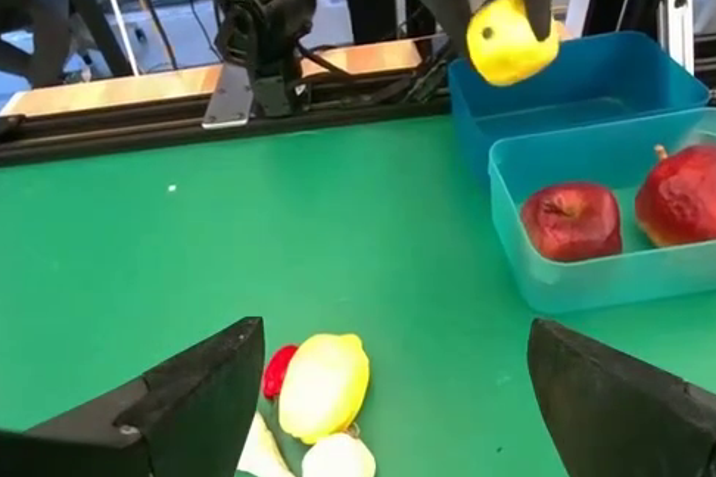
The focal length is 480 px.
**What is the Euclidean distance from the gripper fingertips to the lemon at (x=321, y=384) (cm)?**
18.1

